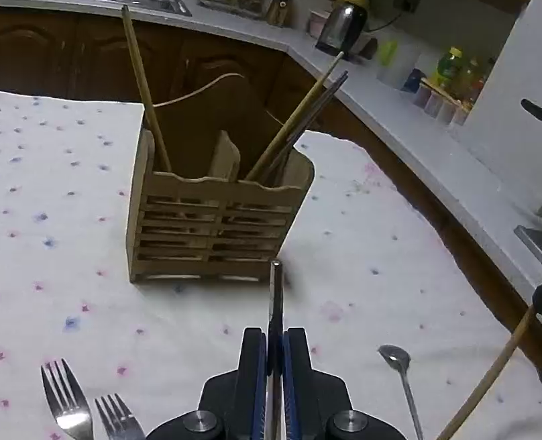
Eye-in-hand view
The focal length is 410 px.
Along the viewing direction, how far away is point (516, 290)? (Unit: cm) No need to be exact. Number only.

56

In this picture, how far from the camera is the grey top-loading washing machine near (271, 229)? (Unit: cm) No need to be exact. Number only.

no grey top-loading washing machine visible

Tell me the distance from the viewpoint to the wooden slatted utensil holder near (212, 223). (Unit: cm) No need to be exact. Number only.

36

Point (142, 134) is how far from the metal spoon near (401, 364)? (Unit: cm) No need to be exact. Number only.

33

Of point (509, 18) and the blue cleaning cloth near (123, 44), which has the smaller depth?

not in view

